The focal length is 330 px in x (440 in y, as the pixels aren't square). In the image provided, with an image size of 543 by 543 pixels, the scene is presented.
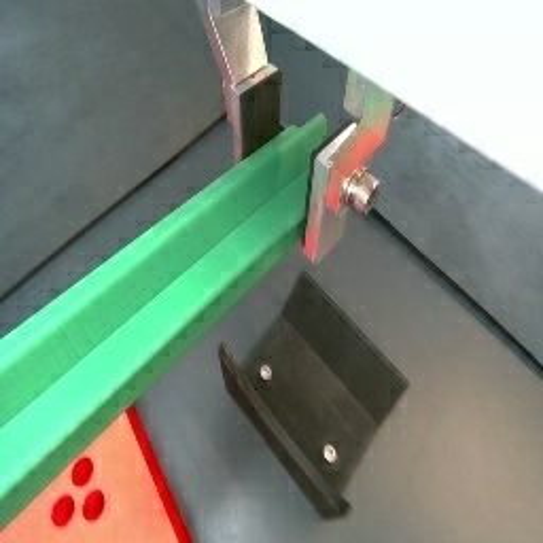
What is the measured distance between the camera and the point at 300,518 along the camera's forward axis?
10.63 inches

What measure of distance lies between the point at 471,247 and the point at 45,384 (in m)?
0.373

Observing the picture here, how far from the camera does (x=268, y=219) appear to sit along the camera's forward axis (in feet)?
0.444

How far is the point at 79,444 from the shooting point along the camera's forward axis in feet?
0.331

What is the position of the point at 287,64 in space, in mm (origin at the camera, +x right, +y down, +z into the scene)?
(29, -202, 425)

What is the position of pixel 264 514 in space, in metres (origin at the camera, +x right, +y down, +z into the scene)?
(-0.001, 0.148, 0.270)

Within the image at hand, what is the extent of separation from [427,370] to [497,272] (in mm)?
105

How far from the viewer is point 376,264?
1.204 ft

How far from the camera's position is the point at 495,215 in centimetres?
33.0

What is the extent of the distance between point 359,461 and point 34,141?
0.388m

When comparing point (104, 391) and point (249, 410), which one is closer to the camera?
point (104, 391)

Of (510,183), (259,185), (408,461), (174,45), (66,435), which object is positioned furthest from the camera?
(174,45)

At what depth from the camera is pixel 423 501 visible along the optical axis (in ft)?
0.906

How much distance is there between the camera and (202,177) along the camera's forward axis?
409mm

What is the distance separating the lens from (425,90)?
0.219 feet

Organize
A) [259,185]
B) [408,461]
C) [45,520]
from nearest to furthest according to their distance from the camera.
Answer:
1. [259,185]
2. [45,520]
3. [408,461]

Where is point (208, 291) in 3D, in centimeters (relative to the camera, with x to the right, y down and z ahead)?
(-2.0, 0.5, 11.7)

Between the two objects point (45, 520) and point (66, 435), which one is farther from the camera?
point (45, 520)

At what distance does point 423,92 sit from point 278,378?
0.855 ft

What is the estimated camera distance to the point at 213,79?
0.428 meters

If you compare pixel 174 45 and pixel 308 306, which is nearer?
pixel 308 306

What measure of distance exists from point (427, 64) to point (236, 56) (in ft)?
0.292

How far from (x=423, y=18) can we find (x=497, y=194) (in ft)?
1.093
